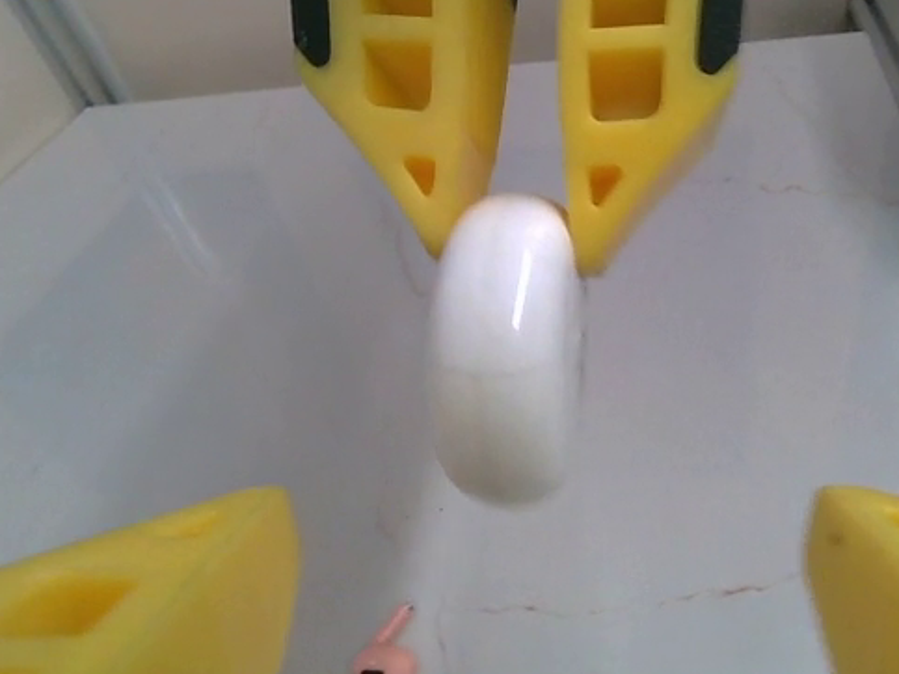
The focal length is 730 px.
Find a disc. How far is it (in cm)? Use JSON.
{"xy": [507, 369], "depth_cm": 9.4}
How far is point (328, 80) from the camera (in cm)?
11.0
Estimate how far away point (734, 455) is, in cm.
30.3
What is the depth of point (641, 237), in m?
0.42
